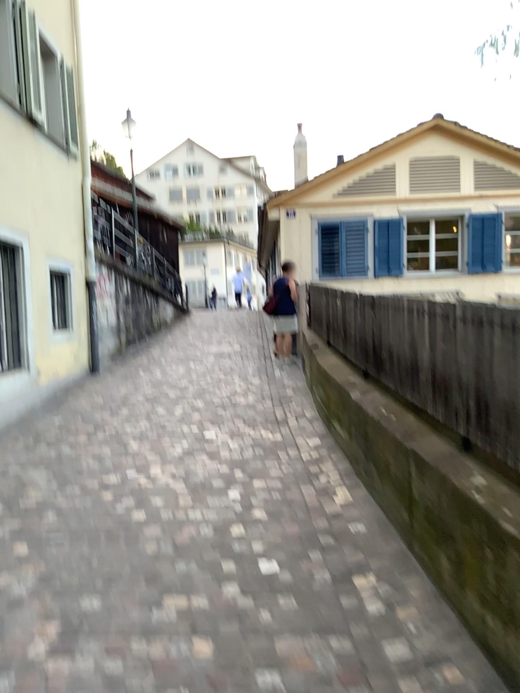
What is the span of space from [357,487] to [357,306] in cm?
131

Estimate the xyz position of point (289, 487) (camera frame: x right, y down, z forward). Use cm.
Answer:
(21, 99, 381)

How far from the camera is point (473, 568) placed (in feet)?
6.82

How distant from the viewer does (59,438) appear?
4949 mm

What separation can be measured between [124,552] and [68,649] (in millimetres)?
753

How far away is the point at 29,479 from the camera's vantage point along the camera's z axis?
3.90 meters

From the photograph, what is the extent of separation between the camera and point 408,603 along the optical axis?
245 cm

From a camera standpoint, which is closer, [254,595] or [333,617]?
[333,617]

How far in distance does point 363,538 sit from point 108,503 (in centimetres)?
154

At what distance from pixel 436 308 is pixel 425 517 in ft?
3.17

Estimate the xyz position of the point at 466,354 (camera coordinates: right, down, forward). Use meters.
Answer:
(0.88, 0.07, 2.43)

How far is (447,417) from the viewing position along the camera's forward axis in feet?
8.68

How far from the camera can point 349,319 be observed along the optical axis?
4551mm

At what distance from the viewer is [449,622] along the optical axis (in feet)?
7.49

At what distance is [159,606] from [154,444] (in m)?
2.32

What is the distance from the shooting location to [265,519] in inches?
131

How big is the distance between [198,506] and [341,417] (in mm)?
1408

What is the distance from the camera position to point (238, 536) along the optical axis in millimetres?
3131

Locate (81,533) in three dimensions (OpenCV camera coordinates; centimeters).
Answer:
(-96, 106, 312)
